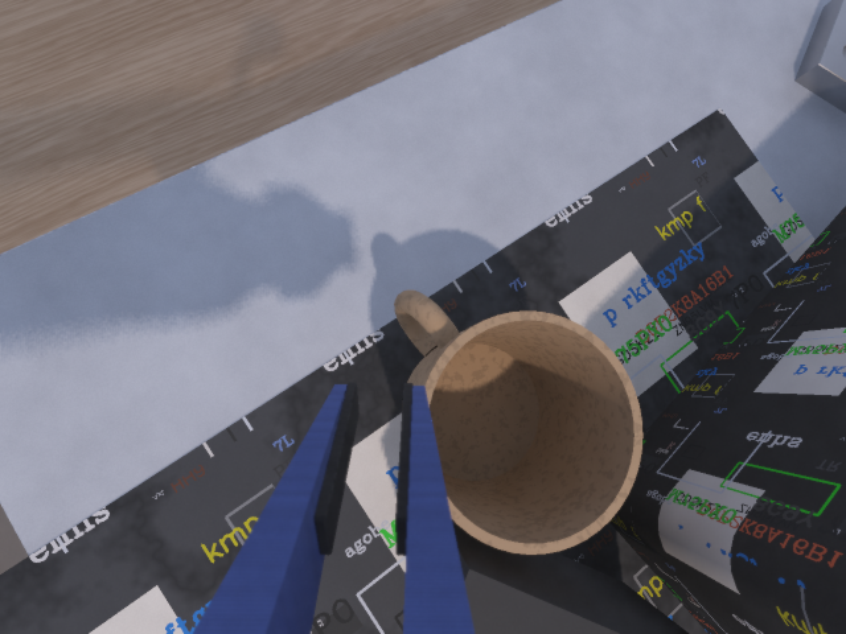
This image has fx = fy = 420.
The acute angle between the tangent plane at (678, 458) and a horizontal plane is 90°.
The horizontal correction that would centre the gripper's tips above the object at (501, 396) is 56 mm.
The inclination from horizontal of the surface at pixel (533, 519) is 89°.
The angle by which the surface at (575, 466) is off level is 88°.
